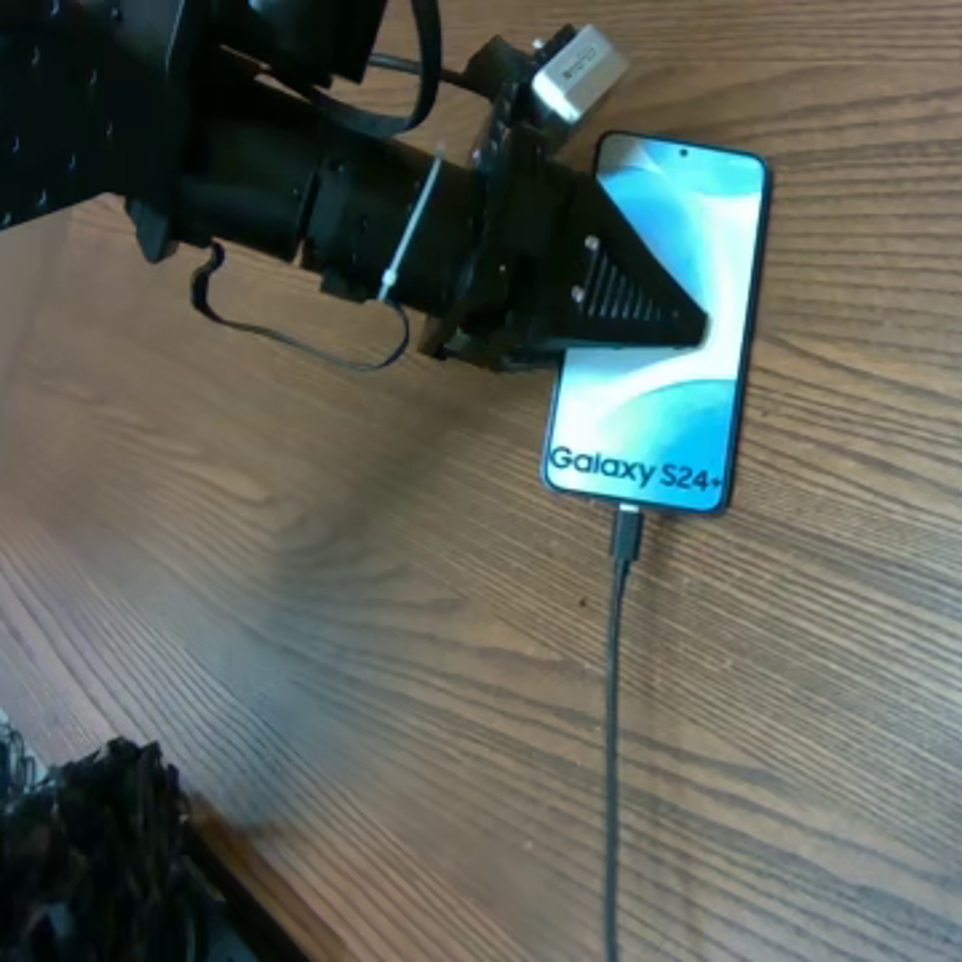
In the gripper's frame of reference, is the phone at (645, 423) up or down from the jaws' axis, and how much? 6 centimeters down
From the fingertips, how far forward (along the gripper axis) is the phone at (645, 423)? 27 centimeters
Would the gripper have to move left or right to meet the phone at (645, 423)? right
